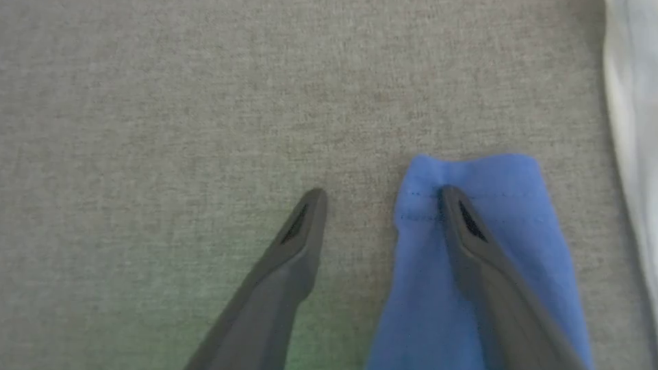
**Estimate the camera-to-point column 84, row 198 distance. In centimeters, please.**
about 12 centimeters

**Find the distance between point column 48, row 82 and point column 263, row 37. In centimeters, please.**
about 8 centimeters

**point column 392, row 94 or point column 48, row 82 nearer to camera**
point column 392, row 94

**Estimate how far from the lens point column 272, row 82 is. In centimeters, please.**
about 11 centimeters

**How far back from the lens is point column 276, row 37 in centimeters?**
about 12 centimeters

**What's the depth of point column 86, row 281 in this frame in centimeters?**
about 11 centimeters

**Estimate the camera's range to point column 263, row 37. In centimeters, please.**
about 12 centimeters

